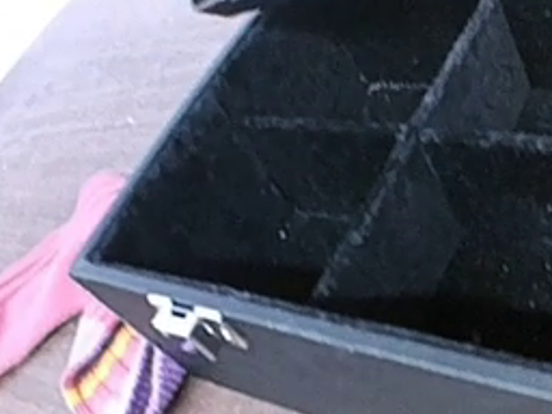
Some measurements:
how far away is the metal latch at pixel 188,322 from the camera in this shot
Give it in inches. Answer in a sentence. Its depth is about 8.3 inches.
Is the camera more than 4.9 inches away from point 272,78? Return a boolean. true
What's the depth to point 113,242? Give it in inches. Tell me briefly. Roughly 9.8 inches.
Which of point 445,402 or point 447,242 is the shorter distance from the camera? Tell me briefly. point 445,402
